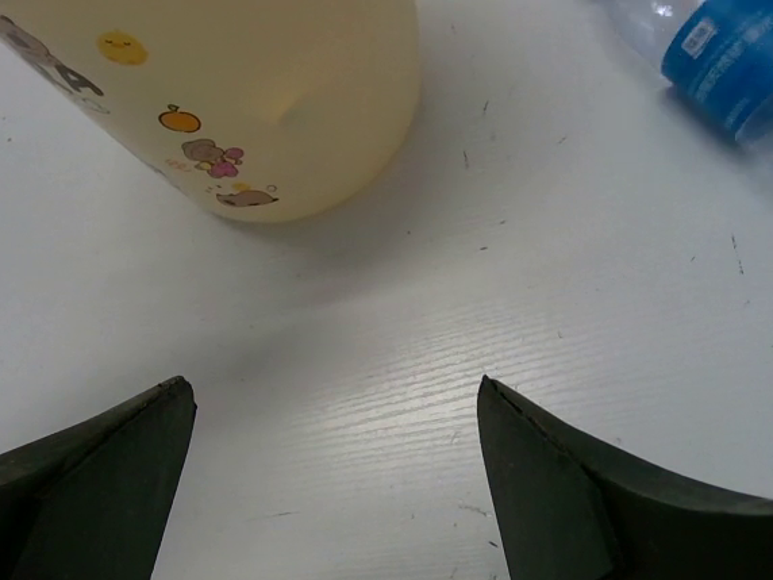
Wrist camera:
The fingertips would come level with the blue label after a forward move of 21.6 cm.
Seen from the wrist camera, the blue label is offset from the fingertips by 20.7 cm to the right.
